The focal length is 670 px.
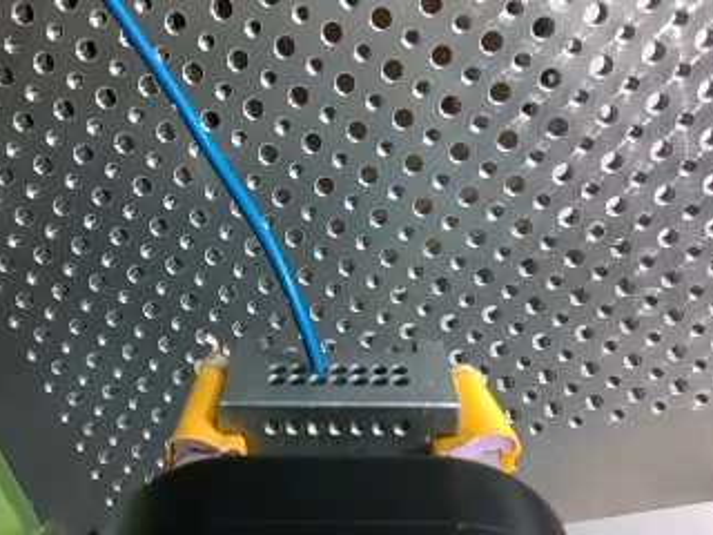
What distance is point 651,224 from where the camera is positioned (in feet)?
0.987

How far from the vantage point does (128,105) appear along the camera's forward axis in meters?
0.287

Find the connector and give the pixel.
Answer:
[335,402]

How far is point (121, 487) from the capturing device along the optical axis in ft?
1.240

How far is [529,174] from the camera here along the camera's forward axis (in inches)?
11.56

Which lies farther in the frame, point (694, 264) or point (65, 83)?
point (694, 264)

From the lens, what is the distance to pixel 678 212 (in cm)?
29.8

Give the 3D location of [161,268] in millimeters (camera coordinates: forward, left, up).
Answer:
(317, 93, -1)

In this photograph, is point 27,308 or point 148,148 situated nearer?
point 148,148

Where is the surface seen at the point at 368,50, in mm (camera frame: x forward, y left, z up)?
(277, -5, 89)

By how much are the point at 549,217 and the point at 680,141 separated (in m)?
0.059

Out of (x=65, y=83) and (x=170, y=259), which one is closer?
(x=65, y=83)

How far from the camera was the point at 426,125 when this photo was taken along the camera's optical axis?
286 mm

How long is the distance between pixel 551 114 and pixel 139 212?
186mm

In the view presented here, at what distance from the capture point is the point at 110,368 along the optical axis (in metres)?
0.342

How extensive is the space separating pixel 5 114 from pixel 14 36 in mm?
34

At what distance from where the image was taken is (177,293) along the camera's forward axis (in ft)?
1.059

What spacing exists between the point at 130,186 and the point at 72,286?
6.3 centimetres
